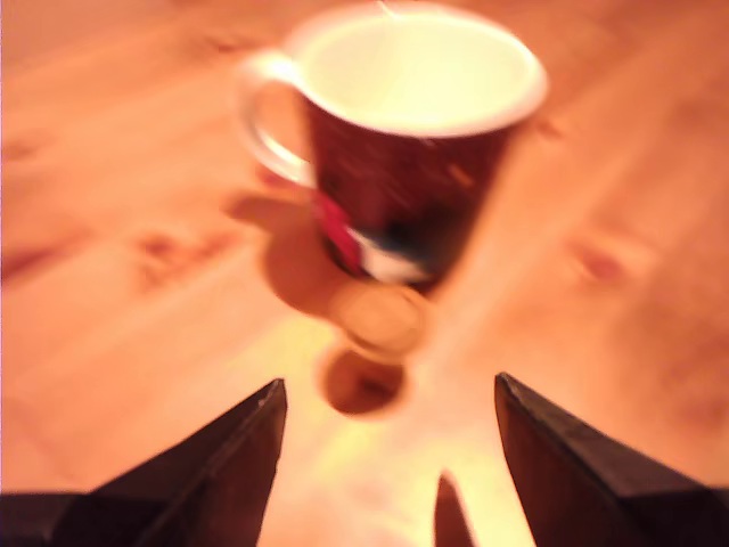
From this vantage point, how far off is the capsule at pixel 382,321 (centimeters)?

15.9 centimeters

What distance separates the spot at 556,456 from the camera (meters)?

0.090 meters

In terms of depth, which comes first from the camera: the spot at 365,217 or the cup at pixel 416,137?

the cup at pixel 416,137

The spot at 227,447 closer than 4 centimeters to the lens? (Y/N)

N

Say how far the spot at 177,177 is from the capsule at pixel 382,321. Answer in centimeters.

14.5 centimeters

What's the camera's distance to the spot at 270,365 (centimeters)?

18.2 centimeters

